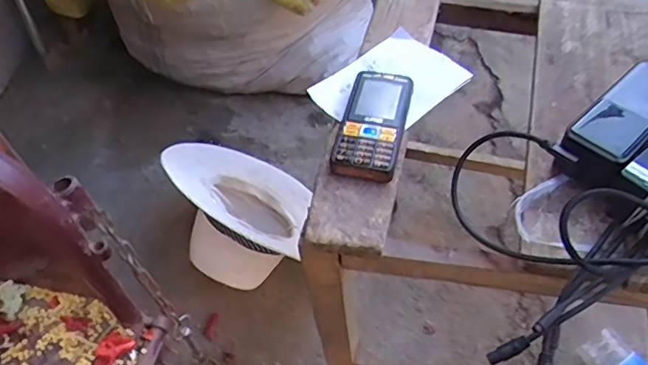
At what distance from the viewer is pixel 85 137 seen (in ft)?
3.772

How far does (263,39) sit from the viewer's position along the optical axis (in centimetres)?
106.0

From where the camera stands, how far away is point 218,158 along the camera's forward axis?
959 millimetres

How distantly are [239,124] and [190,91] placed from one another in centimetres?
15.0

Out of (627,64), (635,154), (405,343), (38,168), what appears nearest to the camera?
(635,154)

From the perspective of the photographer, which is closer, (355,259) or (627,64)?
(355,259)

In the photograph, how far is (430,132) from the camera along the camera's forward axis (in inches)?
41.57

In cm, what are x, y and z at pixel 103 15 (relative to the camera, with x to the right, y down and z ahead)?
(-49.8, -37.6, 124.5)

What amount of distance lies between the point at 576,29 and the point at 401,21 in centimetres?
18.1

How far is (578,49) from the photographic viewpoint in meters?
0.546

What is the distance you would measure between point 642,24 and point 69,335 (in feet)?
1.958

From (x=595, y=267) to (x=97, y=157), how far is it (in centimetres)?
97.7

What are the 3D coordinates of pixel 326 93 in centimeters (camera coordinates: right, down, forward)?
(0.3, -8.9, 54.9)

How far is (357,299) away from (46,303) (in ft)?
1.558

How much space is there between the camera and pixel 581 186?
457mm

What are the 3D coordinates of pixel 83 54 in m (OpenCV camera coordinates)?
(-0.558, -0.298, 1.280)

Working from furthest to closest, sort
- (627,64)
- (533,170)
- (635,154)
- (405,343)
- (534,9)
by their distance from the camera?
(405,343)
(534,9)
(627,64)
(533,170)
(635,154)

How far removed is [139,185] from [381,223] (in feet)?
2.345

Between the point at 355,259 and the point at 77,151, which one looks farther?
the point at 77,151

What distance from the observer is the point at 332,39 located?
1117mm

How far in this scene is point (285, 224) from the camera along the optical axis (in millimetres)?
943

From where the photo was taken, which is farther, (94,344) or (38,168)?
(38,168)

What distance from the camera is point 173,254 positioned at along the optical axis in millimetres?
1030
